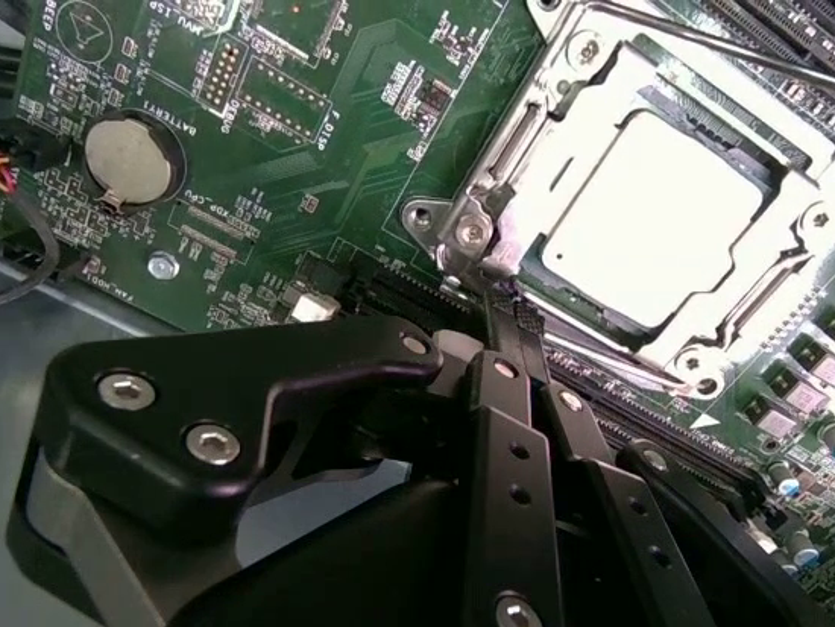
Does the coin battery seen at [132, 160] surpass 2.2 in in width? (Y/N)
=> N
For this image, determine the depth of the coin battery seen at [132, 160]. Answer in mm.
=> 140
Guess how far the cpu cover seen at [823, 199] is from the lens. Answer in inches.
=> 5.6
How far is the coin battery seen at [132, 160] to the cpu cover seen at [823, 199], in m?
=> 0.163
